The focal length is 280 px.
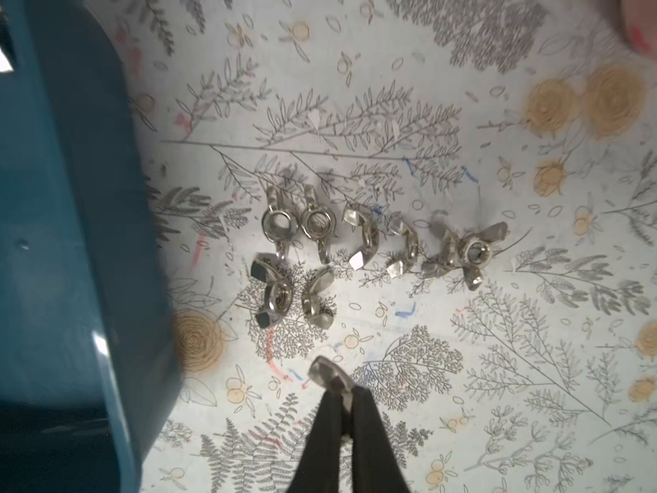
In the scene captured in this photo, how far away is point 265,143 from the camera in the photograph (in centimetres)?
15.5

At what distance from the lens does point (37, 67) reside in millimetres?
89

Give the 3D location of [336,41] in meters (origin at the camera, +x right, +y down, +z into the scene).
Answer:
(0.005, -0.101, 0.146)

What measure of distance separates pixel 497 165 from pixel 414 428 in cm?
17.2

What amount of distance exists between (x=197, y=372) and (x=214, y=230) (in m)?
0.09

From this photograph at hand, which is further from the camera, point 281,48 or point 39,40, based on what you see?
point 281,48

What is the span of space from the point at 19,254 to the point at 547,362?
32.9cm

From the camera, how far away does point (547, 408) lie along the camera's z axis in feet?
0.63

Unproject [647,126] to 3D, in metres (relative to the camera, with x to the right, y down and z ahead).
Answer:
(0.196, -0.069, 0.157)

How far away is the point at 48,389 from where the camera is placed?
0.18m

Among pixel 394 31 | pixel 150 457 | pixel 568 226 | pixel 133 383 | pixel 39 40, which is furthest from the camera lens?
pixel 150 457

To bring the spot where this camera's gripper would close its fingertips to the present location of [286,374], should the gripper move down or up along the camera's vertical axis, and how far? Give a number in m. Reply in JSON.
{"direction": "down", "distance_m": 0.026}

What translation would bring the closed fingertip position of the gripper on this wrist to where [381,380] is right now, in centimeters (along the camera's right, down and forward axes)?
(2.9, 3.3, 8.8)

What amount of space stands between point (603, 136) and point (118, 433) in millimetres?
281

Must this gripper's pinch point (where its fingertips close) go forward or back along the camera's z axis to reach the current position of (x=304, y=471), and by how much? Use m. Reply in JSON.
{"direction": "back", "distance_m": 0.034}

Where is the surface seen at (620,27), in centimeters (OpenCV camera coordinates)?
(16.7, -11.6, 14.7)

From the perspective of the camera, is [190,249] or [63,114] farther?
[190,249]

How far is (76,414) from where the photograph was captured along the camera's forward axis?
0.18m

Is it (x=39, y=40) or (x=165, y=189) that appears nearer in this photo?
(x=39, y=40)

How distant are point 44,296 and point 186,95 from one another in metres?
0.13

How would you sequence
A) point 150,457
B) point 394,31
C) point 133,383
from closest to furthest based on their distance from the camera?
point 133,383, point 394,31, point 150,457

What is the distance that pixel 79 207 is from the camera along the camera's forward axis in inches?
3.85

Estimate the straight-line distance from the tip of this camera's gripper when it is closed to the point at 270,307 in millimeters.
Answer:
71

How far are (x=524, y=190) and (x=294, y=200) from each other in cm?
14.0

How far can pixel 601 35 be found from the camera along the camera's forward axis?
0.483 feet

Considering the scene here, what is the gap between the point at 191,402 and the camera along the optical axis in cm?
18.3

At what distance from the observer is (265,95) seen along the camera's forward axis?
15.1 cm
